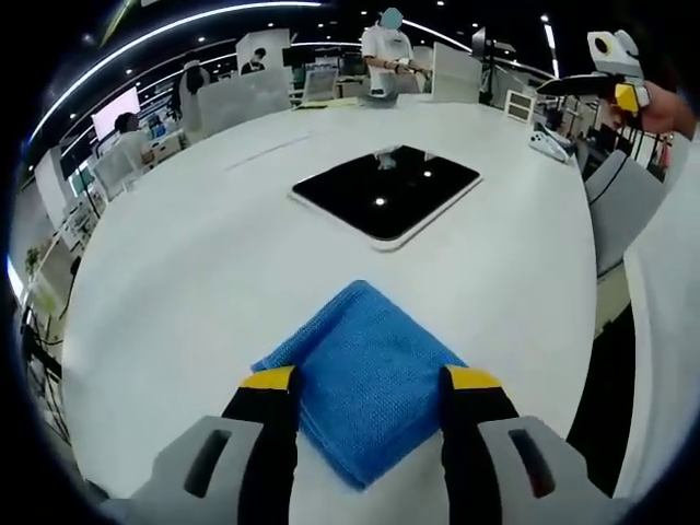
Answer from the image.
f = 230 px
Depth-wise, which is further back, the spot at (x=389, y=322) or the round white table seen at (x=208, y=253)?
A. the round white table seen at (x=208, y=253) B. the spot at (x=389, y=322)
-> A. the round white table seen at (x=208, y=253)
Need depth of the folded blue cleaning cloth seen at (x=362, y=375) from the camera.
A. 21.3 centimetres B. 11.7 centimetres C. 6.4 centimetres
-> B. 11.7 centimetres
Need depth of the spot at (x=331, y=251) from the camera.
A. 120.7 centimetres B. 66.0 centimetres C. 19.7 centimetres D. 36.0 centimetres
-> C. 19.7 centimetres
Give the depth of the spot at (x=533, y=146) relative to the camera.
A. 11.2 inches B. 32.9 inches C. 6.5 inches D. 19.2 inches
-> D. 19.2 inches
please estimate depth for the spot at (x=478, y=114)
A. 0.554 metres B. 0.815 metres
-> B. 0.815 metres
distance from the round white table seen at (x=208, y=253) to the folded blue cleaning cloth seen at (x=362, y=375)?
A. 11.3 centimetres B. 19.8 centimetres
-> B. 19.8 centimetres
